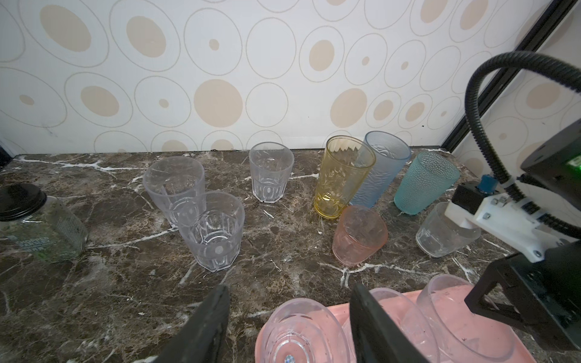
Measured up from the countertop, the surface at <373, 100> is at 0.12 meters.
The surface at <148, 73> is 0.15 meters above the countertop.
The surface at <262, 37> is 0.23 meters above the countertop.
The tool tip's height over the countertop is 0.22 meters.
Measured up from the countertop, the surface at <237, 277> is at 0.00 meters.
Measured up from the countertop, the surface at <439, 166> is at 0.11 meters.
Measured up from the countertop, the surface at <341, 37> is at 0.24 meters.
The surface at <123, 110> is 0.08 meters above the countertop.
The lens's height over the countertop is 0.32 meters.
